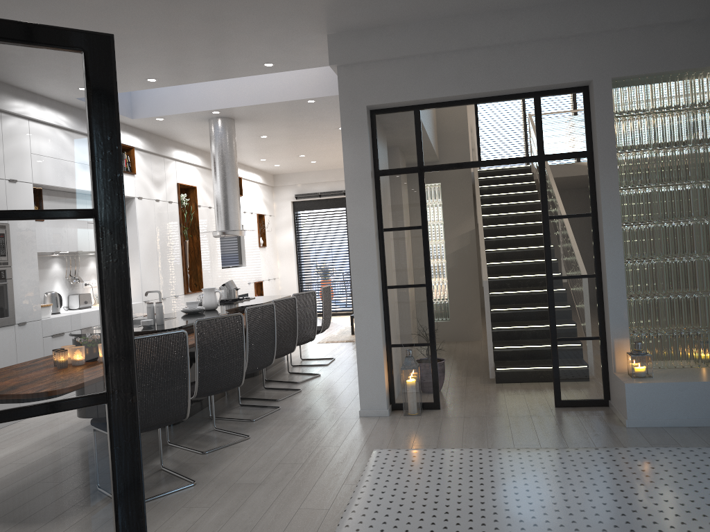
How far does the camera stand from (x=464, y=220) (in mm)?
9158

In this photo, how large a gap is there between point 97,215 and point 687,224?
15.5 ft

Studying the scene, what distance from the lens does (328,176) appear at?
13.9m

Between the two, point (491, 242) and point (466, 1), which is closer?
point (466, 1)

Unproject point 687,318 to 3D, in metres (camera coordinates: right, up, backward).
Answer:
(2.68, -0.55, -4.95)

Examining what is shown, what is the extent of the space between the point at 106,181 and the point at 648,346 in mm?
4643

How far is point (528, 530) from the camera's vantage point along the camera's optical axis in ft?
9.88

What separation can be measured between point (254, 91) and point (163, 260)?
9.88ft

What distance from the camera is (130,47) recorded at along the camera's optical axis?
5335 millimetres

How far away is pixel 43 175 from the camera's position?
1597mm

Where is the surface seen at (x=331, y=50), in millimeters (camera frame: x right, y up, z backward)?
(-208, 1736, -5338)

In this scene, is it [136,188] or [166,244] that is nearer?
[136,188]

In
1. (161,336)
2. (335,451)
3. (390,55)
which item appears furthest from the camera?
(390,55)

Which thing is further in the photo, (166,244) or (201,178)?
(201,178)

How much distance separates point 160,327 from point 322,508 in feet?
8.59

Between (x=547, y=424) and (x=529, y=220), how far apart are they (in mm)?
4748

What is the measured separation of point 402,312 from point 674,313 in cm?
223

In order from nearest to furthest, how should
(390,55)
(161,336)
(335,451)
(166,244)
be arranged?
(161,336) < (335,451) < (390,55) < (166,244)

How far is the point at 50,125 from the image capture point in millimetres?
1611

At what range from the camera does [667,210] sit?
498 centimetres

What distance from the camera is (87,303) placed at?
5.40ft

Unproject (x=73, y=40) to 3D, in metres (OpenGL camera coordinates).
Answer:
(-0.75, 0.56, -1.64)

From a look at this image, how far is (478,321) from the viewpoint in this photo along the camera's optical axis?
913 centimetres
